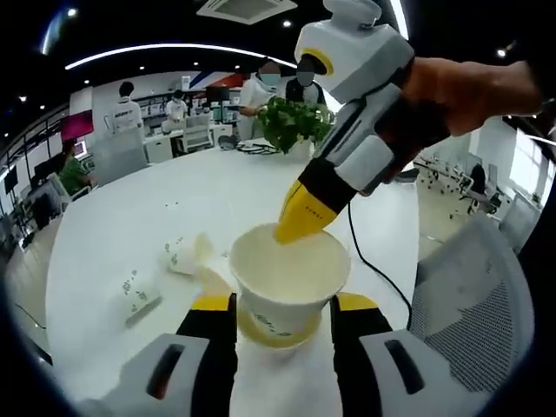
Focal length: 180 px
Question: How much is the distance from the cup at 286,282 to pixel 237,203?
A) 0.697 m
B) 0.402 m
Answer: B

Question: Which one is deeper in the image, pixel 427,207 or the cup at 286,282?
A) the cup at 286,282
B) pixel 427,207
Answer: B

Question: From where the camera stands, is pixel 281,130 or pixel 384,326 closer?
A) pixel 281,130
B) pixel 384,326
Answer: B

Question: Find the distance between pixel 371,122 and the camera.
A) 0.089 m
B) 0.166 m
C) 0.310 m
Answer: A

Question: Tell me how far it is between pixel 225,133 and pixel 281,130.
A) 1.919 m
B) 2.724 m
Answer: B

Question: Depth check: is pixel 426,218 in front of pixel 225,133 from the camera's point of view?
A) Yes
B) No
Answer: A

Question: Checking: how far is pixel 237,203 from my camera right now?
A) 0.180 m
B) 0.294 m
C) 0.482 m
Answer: C

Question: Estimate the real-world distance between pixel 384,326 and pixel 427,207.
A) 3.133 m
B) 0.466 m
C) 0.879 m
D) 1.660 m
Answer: A

